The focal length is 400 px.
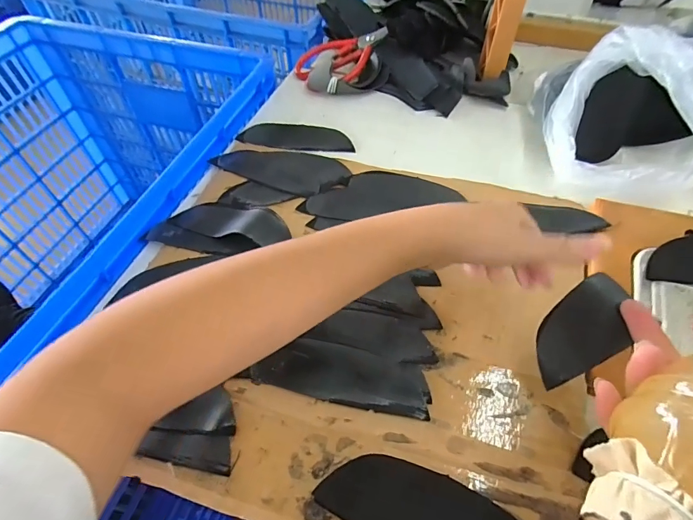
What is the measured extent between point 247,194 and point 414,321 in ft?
0.75

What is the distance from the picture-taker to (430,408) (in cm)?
29.6

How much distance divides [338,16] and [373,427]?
0.61 meters

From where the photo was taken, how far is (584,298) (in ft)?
0.89

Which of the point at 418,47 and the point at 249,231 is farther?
the point at 418,47

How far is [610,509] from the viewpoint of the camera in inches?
5.88

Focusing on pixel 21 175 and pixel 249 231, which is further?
pixel 21 175

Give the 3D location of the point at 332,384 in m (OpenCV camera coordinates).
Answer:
(-0.010, 0.096, 0.308)

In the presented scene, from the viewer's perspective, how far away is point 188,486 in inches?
10.63

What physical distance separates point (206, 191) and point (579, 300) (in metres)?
0.38

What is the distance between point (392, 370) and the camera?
31.3 centimetres

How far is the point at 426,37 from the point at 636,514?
0.58 m

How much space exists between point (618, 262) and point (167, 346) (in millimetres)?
371

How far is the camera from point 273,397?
30.7 cm

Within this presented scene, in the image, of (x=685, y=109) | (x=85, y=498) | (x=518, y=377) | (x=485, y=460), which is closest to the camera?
(x=85, y=498)

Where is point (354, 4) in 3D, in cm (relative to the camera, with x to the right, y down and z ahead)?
(1.3, -39.9, 62.6)

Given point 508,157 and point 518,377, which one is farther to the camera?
point 508,157

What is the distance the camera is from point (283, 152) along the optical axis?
18.73 inches

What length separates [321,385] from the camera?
308mm

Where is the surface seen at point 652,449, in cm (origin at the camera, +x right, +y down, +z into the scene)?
(12.1, 7.5, 15.6)

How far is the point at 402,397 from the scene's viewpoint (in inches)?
11.81

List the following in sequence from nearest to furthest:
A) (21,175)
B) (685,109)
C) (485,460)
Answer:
(485,460), (685,109), (21,175)

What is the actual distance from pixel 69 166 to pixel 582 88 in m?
0.90
